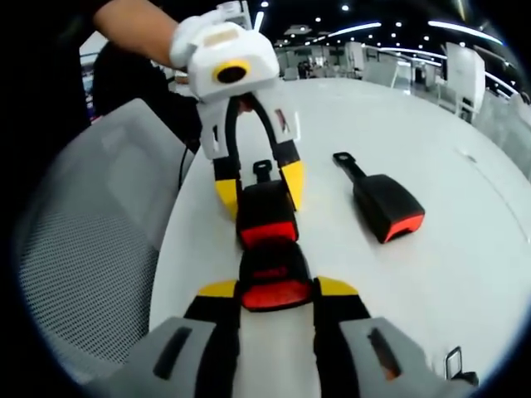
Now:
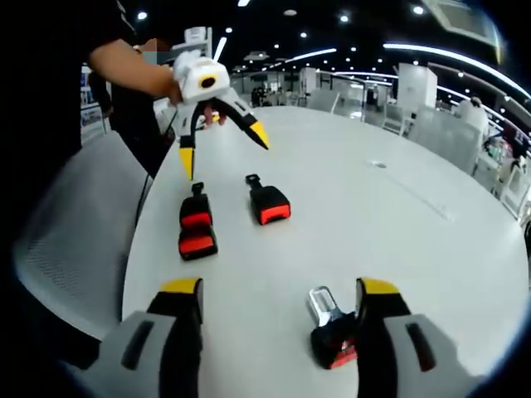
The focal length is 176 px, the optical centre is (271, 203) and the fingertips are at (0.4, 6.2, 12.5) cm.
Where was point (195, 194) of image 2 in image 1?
[260, 180]
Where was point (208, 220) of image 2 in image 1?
[291, 234]
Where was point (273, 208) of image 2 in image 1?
[405, 220]
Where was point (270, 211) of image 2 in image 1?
[400, 225]
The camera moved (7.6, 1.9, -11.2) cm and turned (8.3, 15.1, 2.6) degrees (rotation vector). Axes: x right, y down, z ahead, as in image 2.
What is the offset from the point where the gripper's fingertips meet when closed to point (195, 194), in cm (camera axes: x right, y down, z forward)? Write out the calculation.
Same point in image 1: (260, 180)
Lens distortion: too large to triangulate
Depth ≈ 31.7 cm
Right of the camera ≈ -14.8 cm
Down from the camera ≈ -1.7 cm
From the fingertips = (right, down, depth) - fingertips = (-14.8, -1.7, 31.7) - (0.4, 6.2, 12.5) = (-15.2, -7.9, 19.2) cm
If I closed now, would that point be between the fingertips? no
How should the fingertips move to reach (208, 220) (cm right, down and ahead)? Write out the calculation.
Same point in image 1: (291, 234)
Lens distortion: small
With the camera's turn undone = (291, 234) rotated by (-8.3, -15.1, -2.6) degrees = (246, 262)
Shift in y = 262 - 220 = 42 px
Pixels from centre = 262 - 203 = 59 px
Depth = (focal length · move down - pixels from centre · move ahead) / shift = (176 · 1.9 - 59 · (-11.2)) / 42 = (334.4 - (-660.8)) / 42 = 995.2 / 42 = 23.7 cm
Right of the camera ≈ -8.9 cm
Down from the camera ≈ 2.5 cm
From the fingertips = (right, down, depth) - fingertips = (-8.9, 2.5, 23.7) - (0.4, 6.2, 12.5) = (-9.3, -3.7, 11.2) cm
If I closed now, would that point be between the fingertips? no
